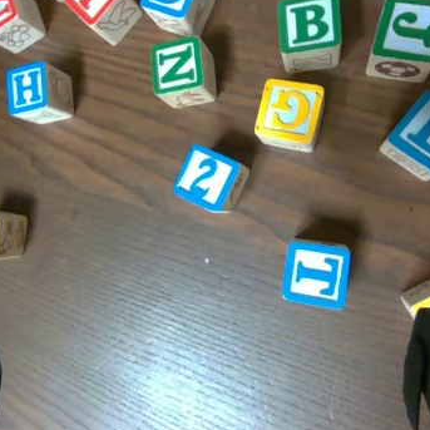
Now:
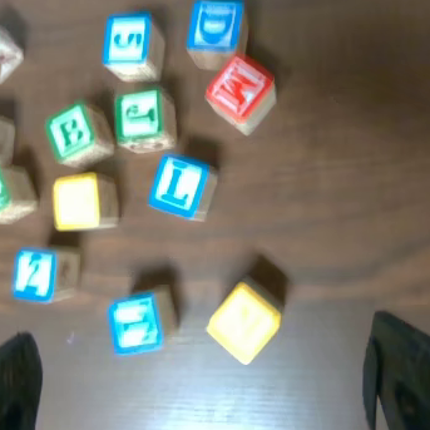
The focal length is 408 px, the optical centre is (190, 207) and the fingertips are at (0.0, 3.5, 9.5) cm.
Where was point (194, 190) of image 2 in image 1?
out of view
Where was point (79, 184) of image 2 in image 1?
[299, 91]
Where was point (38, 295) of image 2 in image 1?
[205, 200]
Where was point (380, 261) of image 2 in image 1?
out of view
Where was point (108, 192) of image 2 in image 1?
[321, 110]
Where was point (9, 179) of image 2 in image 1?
[204, 57]
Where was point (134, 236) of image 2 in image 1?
[327, 172]
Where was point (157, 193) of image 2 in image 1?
[404, 131]
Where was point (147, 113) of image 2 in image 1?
[425, 28]
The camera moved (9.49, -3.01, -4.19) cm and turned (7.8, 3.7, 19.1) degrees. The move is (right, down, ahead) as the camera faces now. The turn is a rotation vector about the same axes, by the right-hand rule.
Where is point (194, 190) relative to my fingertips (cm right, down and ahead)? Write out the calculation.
Match in image 1: out of view, so can't triangulate
Depth ≈ 23.7 cm
Right of the camera = (x - centre x) × depth / focal length = (194 - 190) × 23.7 / 408 = 0.2 cm
Down from the camera = (y - centre y) × depth / focal length = (190 - 207) × 23.7 / 408 = -1.0 cm
Offset = (right, down, depth) - fingertips = (0.2, -1.0, 23.7) - (0.0, 3.5, 9.5) = (0.2, -4.5, 14.2) cm
Between the fingers? no
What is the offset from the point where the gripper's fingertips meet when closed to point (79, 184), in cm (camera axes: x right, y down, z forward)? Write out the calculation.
Match in image 1: (299, 91)
Lens distortion: small
Corrected for the turn = (299, 91) rotated by (-7.8, -3.7, -19.1) degrees = (236, 126)
Parallax in x = 236 - 79 = 157 px
Pixels from centre = 236 - 190 = 46 px
Depth = (focal length × move right - pixels from centre × move ahead) / parallax = (408 × 9.49 - 46 × (-4.19)) / 157 = (3871.92 - (-192.74)) / 157 = 4064.66 / 157 = 25.9 cm
Right of the camera = (x - centre x) × depth / focal length = (79 - 190) × 25.9 / 408 = -7.0 cm
Down from the camera = (y - centre y) × depth / focal length = (184 - 207) × 25.9 / 408 = -1.5 cm
Offset = (right, down, depth) - fingertips = (-7.0, -1.5, 25.9) - (0.0, 3.5, 9.5) = (-7.0, -5.0, 16.4) cm
Between the fingers? no
